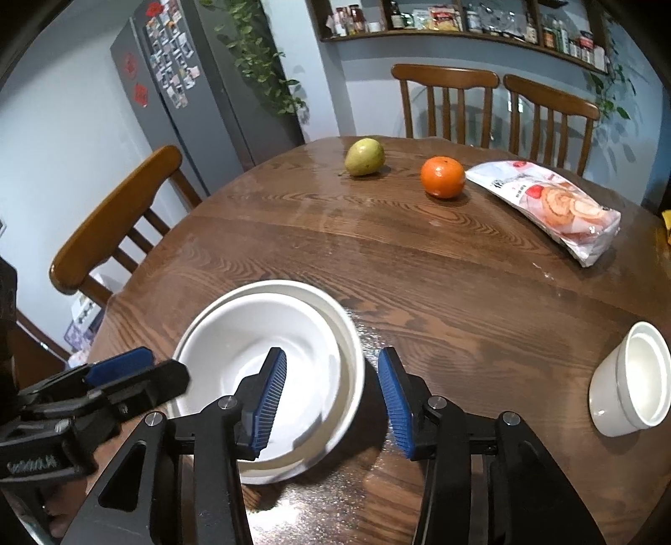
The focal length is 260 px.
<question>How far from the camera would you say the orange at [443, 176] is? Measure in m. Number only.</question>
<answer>0.271</answer>
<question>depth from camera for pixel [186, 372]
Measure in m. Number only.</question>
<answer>0.102</answer>
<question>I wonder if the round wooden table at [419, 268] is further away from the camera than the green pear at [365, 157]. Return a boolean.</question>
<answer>false</answer>
